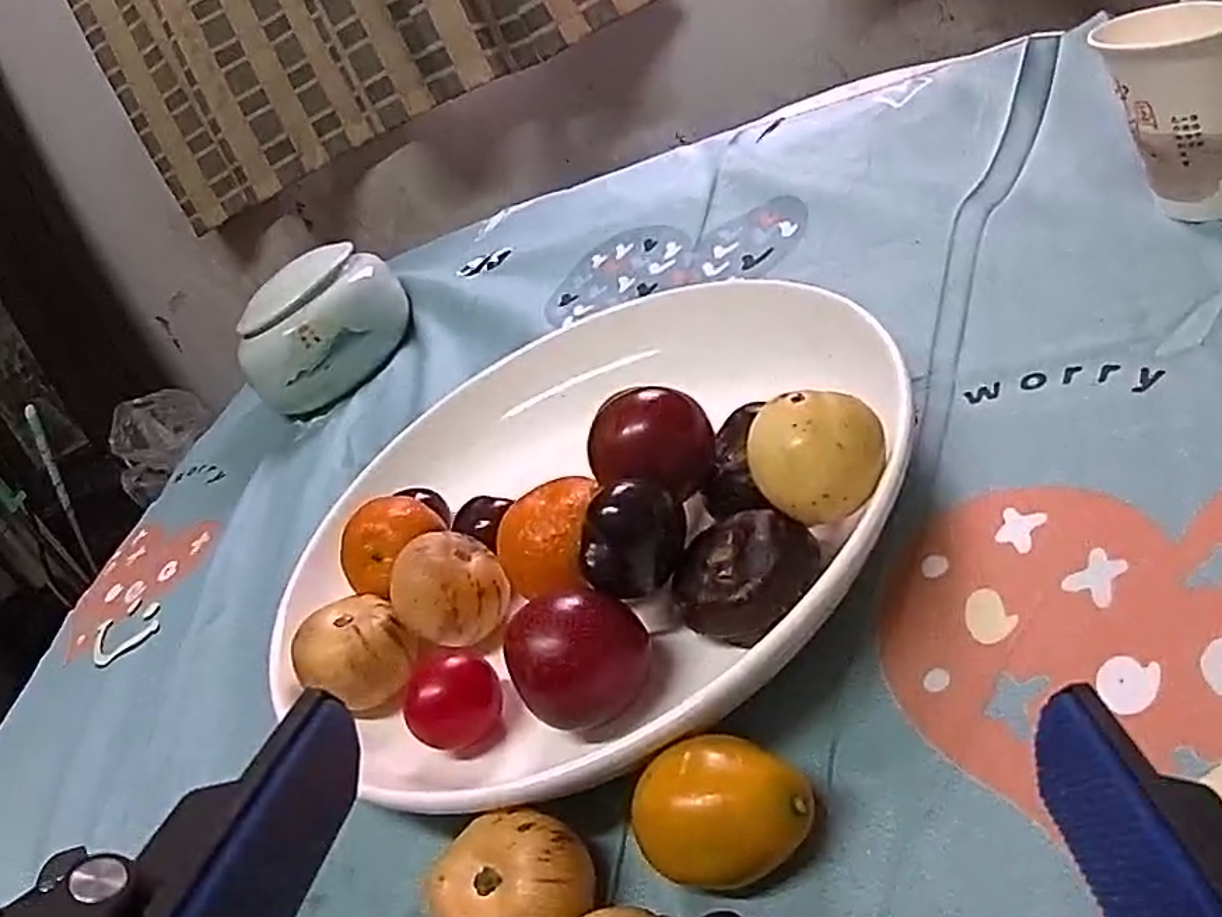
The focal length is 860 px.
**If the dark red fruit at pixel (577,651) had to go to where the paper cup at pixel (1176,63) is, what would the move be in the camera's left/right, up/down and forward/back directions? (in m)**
right 0.216 metres, up 0.203 metres, forward 0.048 metres

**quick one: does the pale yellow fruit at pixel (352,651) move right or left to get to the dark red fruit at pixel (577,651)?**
right

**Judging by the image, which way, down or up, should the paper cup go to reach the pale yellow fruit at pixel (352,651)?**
down

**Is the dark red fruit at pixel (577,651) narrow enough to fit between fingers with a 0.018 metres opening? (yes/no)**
no

